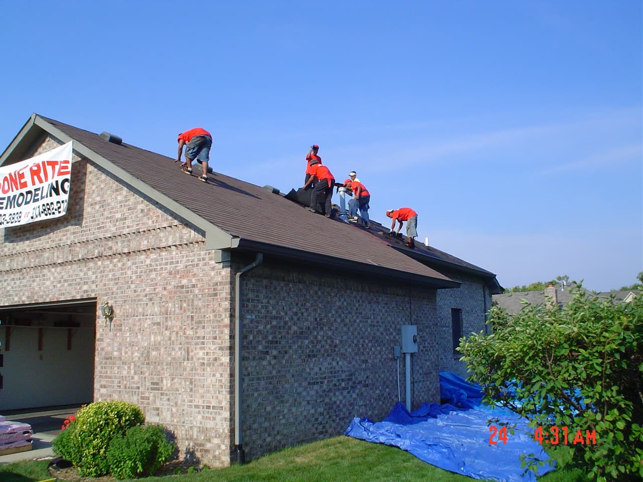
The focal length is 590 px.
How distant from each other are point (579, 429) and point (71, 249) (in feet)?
33.1

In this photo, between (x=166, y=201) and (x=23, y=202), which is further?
(x=23, y=202)

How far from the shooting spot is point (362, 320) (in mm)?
12594

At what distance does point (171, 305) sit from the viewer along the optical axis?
1019cm

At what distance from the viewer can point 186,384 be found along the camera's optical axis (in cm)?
970

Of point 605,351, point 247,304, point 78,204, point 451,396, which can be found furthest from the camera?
point 451,396

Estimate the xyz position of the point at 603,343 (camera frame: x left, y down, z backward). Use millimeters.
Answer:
(-2831, 1033, -5926)

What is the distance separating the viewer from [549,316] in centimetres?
636

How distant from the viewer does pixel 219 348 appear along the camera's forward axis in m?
9.37

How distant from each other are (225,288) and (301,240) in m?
2.54

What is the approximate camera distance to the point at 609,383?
6039 millimetres

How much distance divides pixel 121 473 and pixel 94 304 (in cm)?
555

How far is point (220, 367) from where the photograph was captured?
930cm

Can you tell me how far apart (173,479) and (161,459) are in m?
0.73

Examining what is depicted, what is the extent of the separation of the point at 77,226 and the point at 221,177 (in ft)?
16.1

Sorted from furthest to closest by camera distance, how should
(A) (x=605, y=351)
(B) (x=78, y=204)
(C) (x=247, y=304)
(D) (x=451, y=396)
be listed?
(D) (x=451, y=396) → (B) (x=78, y=204) → (C) (x=247, y=304) → (A) (x=605, y=351)

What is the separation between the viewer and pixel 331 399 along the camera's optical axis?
1136 centimetres

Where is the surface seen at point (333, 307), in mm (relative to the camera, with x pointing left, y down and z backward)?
(-235, 1316, -11742)

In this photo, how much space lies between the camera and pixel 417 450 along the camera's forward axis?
10.1 m

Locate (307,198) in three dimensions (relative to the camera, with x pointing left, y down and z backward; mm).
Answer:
(433, -1299, -17828)

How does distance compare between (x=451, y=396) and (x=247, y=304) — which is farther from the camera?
(x=451, y=396)

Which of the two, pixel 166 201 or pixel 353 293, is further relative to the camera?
pixel 353 293

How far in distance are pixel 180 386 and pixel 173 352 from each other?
1.95ft
